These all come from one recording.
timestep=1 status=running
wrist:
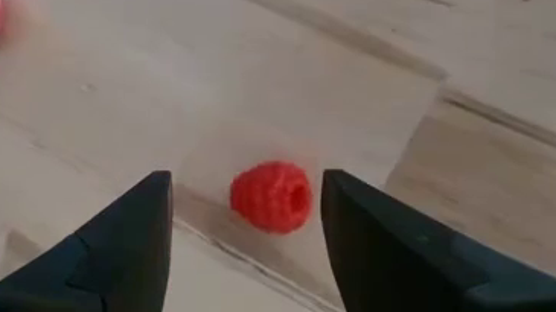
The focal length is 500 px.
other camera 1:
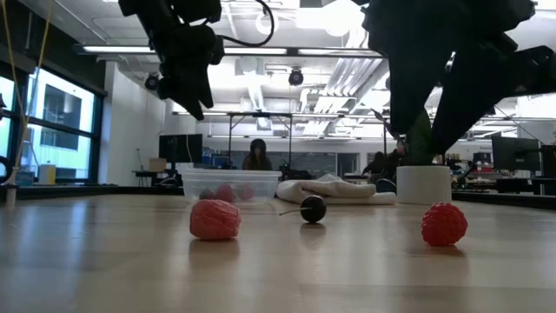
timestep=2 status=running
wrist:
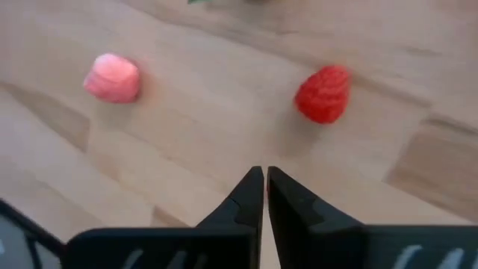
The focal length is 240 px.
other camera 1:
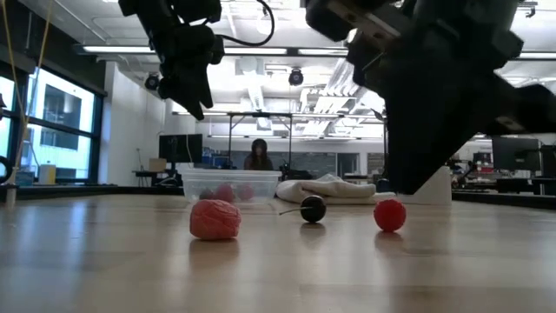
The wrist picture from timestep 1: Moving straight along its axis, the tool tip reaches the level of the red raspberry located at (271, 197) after 4.0 cm.
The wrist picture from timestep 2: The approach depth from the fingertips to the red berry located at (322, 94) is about 0.9 cm.
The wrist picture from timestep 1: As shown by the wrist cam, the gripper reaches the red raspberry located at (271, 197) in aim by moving down.
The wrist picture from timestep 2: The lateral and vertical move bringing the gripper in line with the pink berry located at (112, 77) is 8.8 cm left and 3.8 cm up.
